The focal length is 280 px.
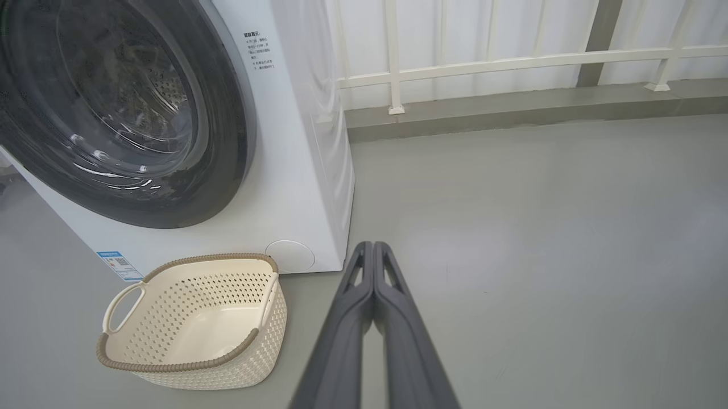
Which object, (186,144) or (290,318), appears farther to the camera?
(290,318)

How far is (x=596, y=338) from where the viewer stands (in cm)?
44.7

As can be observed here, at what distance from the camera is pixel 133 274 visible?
665 mm

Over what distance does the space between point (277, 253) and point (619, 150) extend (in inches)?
44.13

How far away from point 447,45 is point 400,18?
213mm

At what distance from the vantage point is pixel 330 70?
61.0cm

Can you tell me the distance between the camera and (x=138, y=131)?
511 millimetres

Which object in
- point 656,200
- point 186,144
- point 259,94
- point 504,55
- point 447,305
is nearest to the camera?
point 259,94

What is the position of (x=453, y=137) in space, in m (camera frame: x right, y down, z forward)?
(0.382, -0.276, 1.175)

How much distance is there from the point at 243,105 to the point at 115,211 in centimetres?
34.2

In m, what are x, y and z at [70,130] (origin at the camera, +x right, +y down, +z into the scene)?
(-0.495, -0.124, 0.455)

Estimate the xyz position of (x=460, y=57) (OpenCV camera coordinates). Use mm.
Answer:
(397, -589, 1119)

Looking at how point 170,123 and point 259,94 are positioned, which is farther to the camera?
point 170,123

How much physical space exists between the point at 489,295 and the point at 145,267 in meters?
0.76

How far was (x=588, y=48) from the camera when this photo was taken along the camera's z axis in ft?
3.56

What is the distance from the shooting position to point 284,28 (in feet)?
1.19

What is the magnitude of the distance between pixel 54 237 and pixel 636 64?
2.36 m

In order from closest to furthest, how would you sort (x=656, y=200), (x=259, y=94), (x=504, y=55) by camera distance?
1. (x=259, y=94)
2. (x=656, y=200)
3. (x=504, y=55)

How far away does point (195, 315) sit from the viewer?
0.59m

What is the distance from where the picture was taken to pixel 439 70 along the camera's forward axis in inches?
43.75

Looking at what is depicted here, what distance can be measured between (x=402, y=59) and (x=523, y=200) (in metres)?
0.73

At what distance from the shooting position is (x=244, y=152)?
40.5 centimetres

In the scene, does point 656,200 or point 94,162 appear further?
point 656,200
